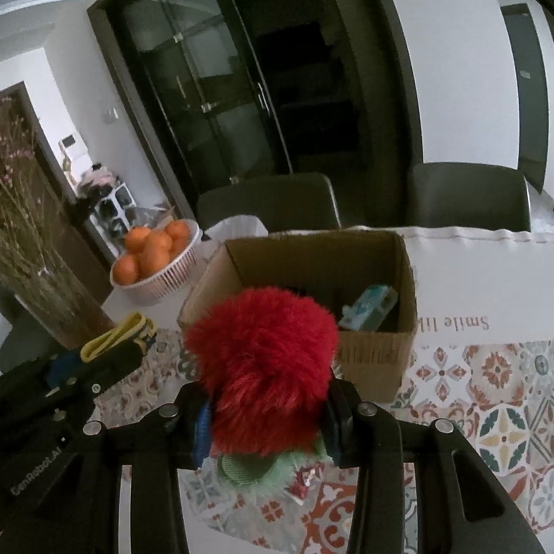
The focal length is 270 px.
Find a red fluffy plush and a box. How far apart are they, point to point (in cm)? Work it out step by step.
Red fluffy plush: at (263, 347), depth ≈ 9.0 cm
Box: at (330, 265), depth ≈ 33.5 cm
Gap across the image ≈ 9.9 cm
Depth gap = 33.5 − 9.0 = 24.5 cm
Straight-line distance = √(gap across the image² + depth gap²) = √(9.9² + 24.5²) = 26.4 cm
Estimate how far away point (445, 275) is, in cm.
39.2
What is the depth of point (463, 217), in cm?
48.1
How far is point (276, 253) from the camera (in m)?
0.350
